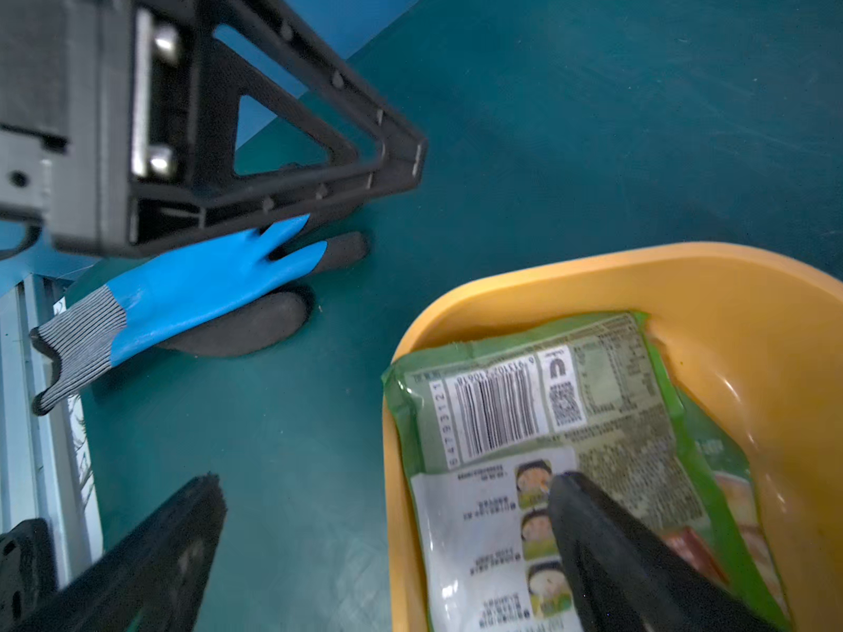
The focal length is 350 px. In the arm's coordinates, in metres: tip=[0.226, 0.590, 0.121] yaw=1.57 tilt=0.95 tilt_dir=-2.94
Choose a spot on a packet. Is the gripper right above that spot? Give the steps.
Packet: at (514, 409)
Spot straight below the gripper: (410, 498)
Gap right in the picture ≈ 0.041 m
Gap up in the picture ≈ 0.030 m
Picture right, in the arm's axes = (cos(yaw), sin(yaw)) = (cos(1.57), sin(1.57)) = (0.001, 1.000)
Picture up, in the arm's axes = (-sin(yaw), cos(yaw)) = (-1.000, 0.001)
Move = gap right · picture right + gap up · picture up = 0.041 · (0.001, 1.000) + 0.030 · (-1.000, 0.001) = (-0.030, 0.041) m
New position = tip + move = (0.226, 0.590) + (-0.030, 0.041) = (0.196, 0.631) m
Length of the move = √((-0.030)² + 0.041²) = 0.051 m
Lined up (within 0.02 m)? 0.051 ≥ 0.02, so no
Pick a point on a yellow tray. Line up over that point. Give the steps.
Yellow tray: at (767, 336)
Spot straight below the gripper: (410, 498)
Gap right in the picture ≈ 0.139 m
Gap up in the picture ≈ 0.054 m
Picture right, in the arm's axes = (cos(yaw), sin(yaw)) = (cos(1.57), sin(1.57)) = (0.001, 1.000)
Picture up, in the arm's axes = (-sin(yaw), cos(yaw)) = (-1.000, 0.001)
Move = gap right · picture right + gap up · picture up = 0.139 · (0.001, 1.000) + 0.054 · (-1.000, 0.001) = (-0.054, 0.139) m
New position = tip + move = (0.226, 0.590) + (-0.054, 0.139) = (0.172, 0.729) m
Length of the move = √((-0.054)² + 0.139²) = 0.149 m
Lined up before the move (within 0.02 m)? 0.149 ≥ 0.02, so no
